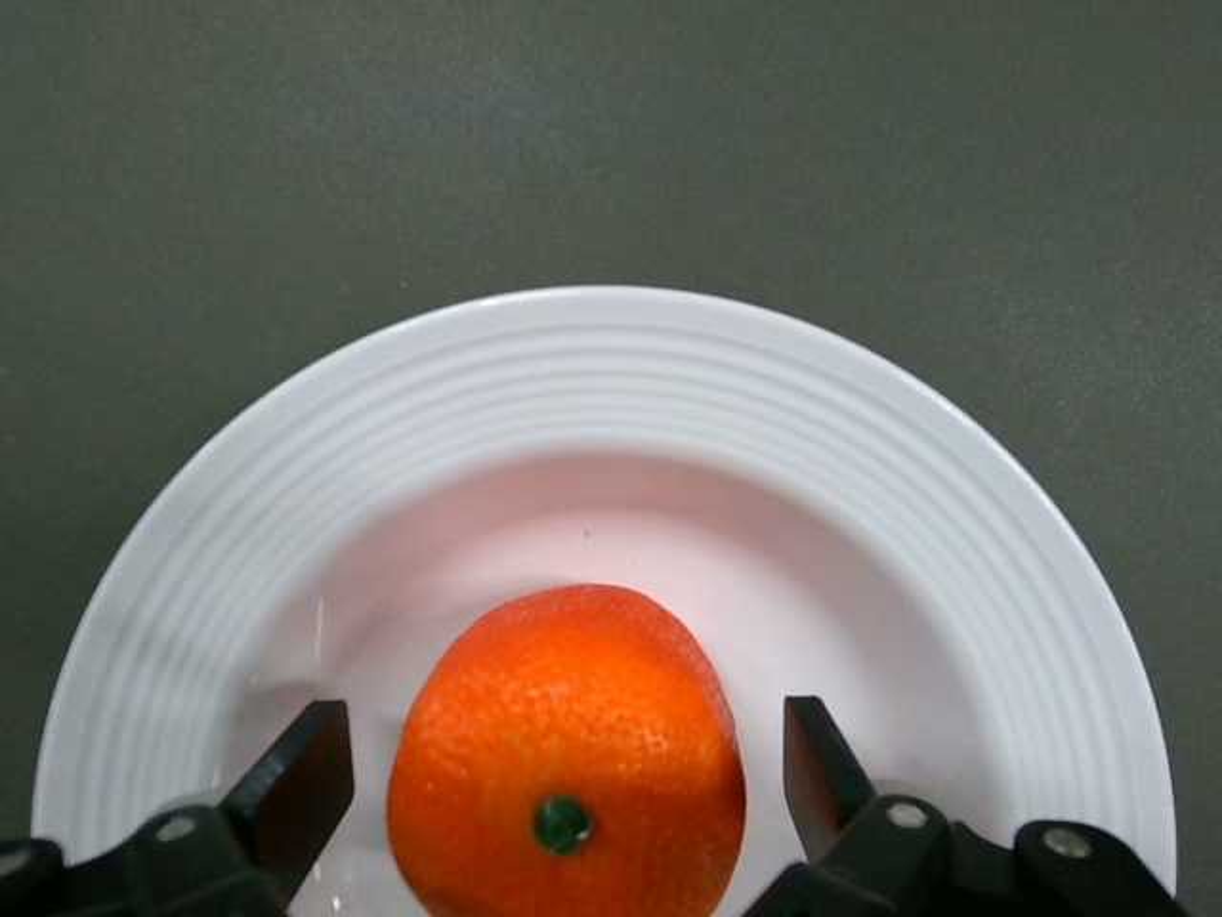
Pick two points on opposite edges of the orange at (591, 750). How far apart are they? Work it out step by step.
Physical size ≈ 6.0 cm
Endpoints: (398, 750), (737, 750)
Apparent size = 737 - 398 = 339 px
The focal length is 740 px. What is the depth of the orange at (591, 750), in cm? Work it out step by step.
Depth = focal length · physical size / apparent size = 740 · 6.0 / 339 = 13.1 cm
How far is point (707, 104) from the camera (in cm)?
17.2
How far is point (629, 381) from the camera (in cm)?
14.8
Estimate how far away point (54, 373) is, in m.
0.17
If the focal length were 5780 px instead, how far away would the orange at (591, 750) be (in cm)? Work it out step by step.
Depth = focal length · physical size / apparent size = 5780 · 6.0 / 339 = 102.3 cm
